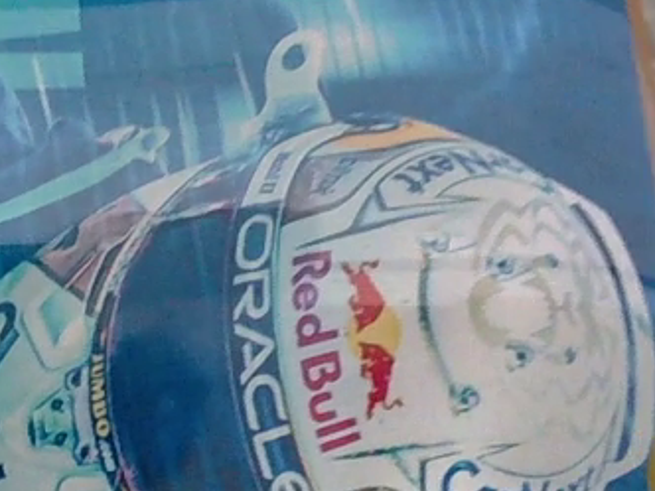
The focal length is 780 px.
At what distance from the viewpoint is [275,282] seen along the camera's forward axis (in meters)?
0.20

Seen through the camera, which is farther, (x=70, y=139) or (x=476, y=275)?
(x=476, y=275)

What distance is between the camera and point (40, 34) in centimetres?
17.9

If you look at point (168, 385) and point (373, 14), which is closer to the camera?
point (168, 385)

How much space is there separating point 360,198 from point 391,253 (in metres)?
0.02

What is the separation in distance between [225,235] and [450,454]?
0.286ft

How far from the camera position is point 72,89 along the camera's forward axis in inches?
7.17

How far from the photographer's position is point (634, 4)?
0.867ft

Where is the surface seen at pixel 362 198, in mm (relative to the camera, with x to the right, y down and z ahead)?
(9, -13, 214)

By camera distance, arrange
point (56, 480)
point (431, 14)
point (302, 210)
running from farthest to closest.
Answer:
point (431, 14) > point (302, 210) > point (56, 480)

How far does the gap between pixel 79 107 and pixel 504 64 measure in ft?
0.42

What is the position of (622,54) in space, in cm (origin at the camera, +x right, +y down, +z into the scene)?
(9.8, -6.4, 26.0)

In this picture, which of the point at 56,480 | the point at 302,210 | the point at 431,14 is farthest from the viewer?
the point at 431,14

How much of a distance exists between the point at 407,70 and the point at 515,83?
0.126 ft

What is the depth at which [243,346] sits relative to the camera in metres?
0.20

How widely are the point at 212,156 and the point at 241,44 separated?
3.2cm

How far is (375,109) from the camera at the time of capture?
0.22 meters

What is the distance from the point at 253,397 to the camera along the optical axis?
19.8 centimetres

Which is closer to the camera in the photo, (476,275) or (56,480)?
(56,480)

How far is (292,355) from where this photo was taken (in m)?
0.20

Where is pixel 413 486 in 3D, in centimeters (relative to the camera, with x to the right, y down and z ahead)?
(2.2, 6.3, 21.7)

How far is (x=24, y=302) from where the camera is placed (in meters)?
0.17

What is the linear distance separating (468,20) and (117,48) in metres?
0.11
